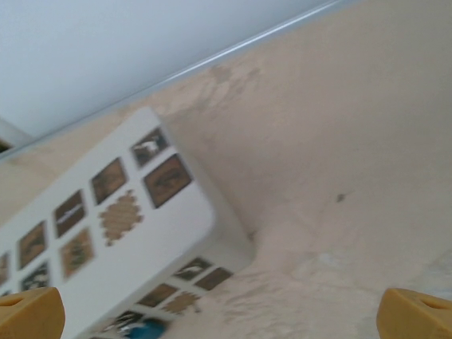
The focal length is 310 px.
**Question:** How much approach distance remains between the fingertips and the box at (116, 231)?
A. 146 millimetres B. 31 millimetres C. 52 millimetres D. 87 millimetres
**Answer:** A

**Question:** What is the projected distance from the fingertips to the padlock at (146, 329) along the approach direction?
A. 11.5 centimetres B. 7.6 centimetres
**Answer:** A

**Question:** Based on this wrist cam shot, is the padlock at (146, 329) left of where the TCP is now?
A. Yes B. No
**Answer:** A

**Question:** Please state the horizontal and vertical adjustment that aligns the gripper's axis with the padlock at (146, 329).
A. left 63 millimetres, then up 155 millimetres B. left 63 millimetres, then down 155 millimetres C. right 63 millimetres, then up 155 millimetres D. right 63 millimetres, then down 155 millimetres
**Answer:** B

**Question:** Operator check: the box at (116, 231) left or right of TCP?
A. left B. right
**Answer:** A

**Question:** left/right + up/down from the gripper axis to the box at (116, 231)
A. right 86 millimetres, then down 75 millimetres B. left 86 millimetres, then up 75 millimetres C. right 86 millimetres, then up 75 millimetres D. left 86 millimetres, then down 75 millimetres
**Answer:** D

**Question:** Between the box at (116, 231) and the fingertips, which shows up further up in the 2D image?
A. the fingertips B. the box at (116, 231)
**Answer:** B

